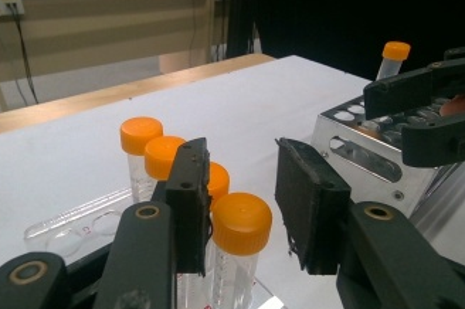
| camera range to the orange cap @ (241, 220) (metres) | 0.10 |
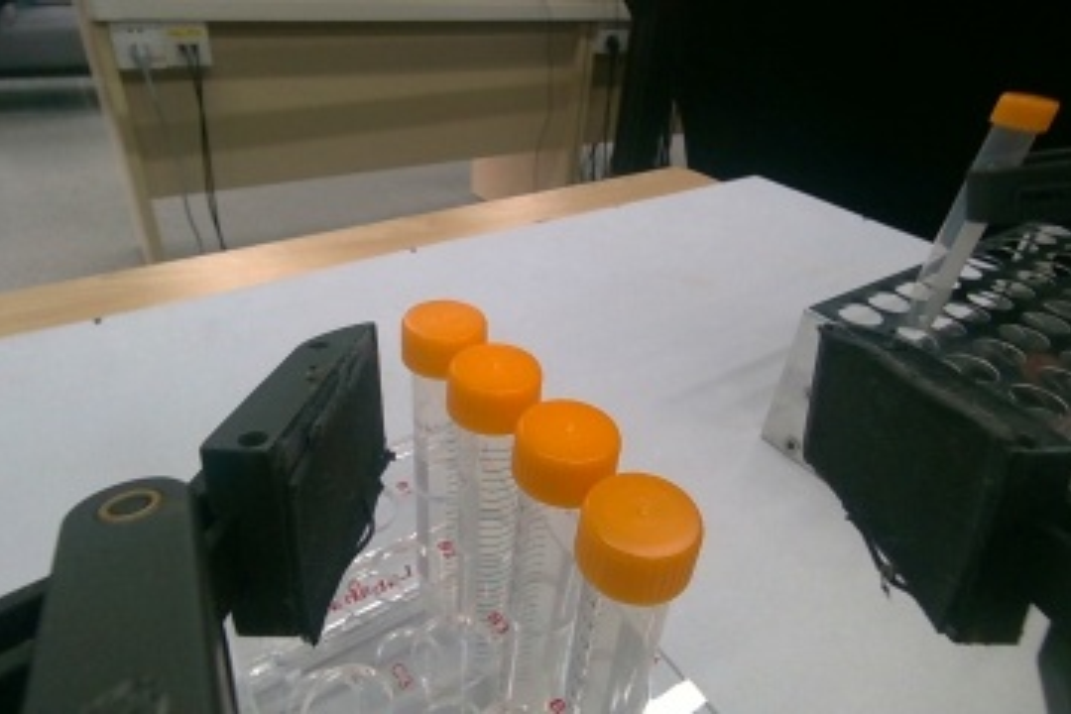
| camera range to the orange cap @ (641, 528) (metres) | 0.11 |
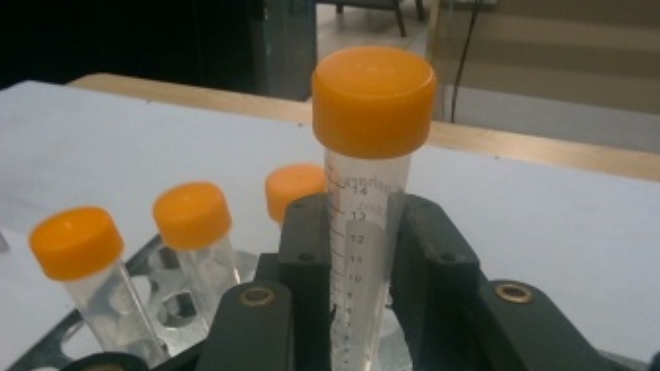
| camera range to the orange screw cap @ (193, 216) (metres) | 0.12 |
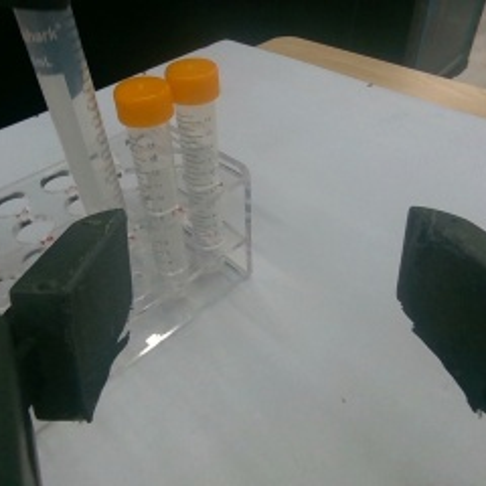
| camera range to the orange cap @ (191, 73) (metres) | 0.17 |
